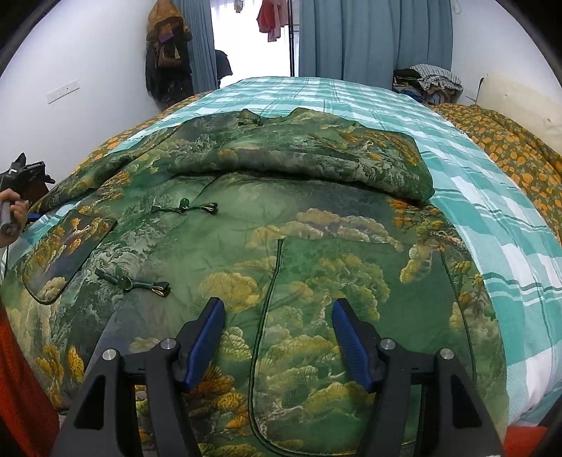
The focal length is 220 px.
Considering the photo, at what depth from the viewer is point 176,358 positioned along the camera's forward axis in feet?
0.21

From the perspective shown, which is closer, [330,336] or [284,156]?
[330,336]

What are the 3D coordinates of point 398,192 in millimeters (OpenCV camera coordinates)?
(130, -55, 203)

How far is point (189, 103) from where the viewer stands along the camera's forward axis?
2.501 ft

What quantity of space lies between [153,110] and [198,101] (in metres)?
1.71

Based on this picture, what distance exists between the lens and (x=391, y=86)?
151.8cm

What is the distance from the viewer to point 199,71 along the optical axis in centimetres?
176.3

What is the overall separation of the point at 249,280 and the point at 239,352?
46mm

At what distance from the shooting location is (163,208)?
0.20 m

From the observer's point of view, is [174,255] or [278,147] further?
[278,147]

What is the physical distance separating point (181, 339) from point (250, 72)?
332.8cm

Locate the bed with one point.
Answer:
[492,225]

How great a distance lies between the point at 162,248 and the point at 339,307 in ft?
0.44

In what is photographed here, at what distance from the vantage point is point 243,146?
0.825 ft

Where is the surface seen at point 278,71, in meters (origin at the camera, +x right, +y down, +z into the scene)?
(0.015, -2.190, 2.126)

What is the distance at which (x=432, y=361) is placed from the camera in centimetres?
6.0

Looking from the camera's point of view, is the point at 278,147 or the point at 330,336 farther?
the point at 278,147

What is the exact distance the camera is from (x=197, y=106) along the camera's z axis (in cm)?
68.0
